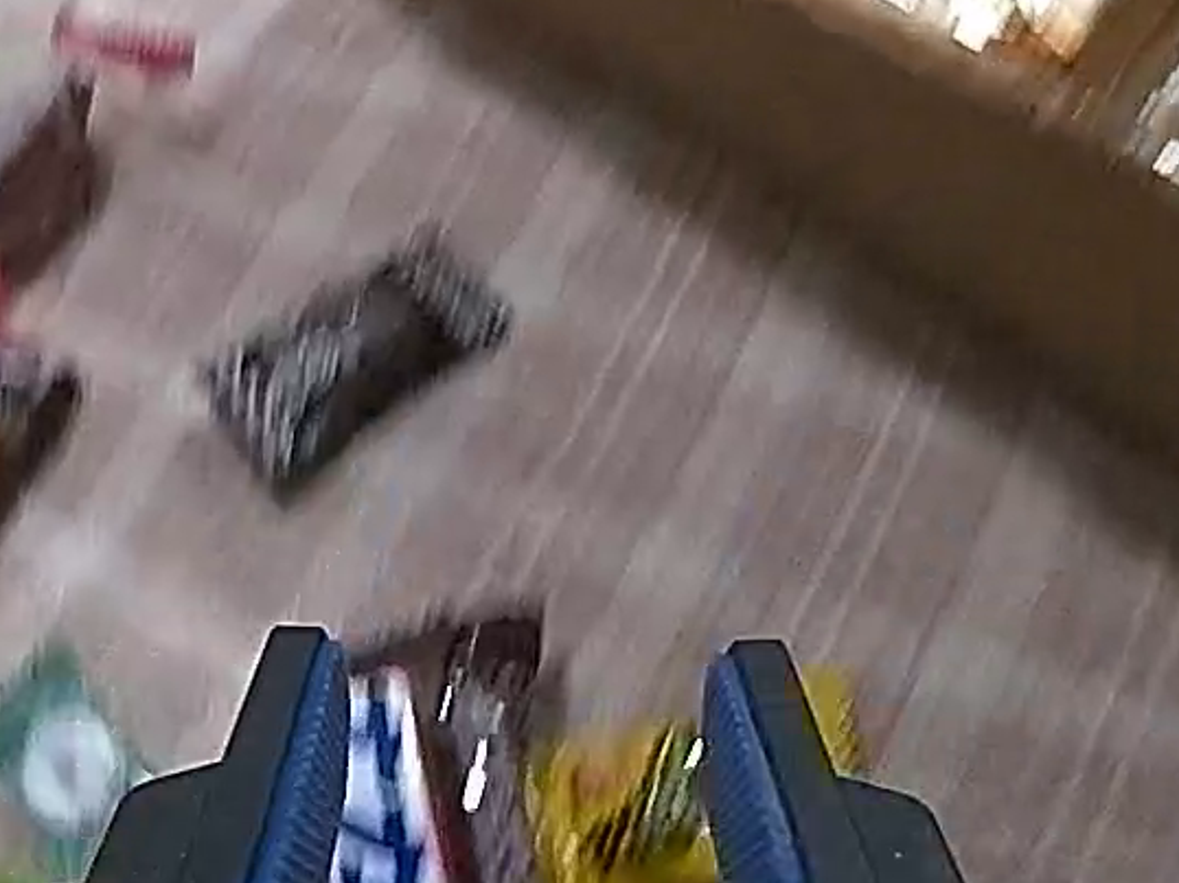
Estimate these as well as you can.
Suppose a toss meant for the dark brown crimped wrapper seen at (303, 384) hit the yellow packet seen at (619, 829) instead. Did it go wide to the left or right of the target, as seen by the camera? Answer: right
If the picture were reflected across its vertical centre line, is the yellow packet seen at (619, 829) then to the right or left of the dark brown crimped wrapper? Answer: left
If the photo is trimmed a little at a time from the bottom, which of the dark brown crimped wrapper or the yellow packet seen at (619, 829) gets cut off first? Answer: the yellow packet
